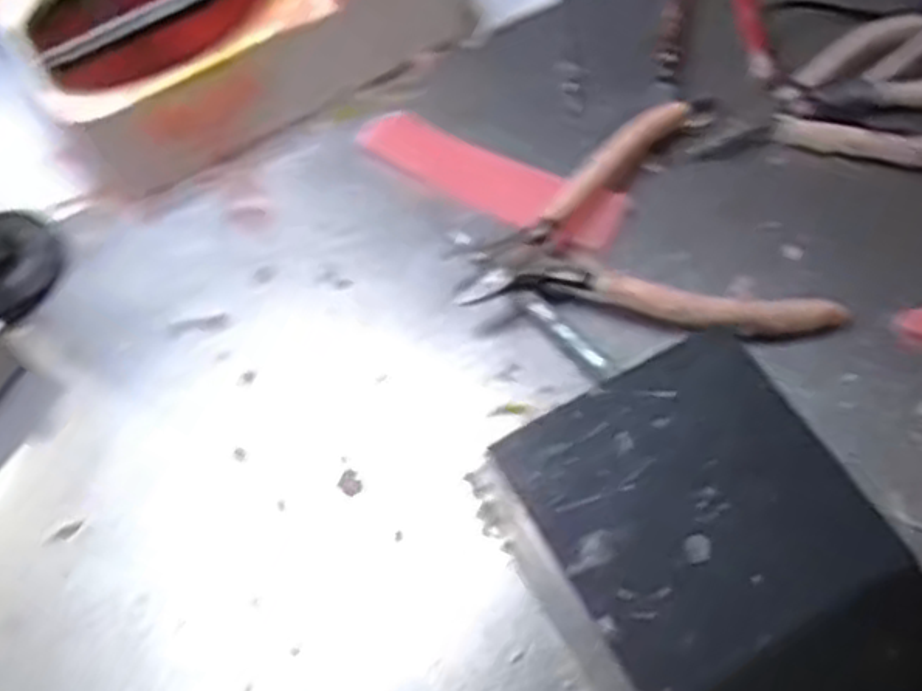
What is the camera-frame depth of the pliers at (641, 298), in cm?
45.5
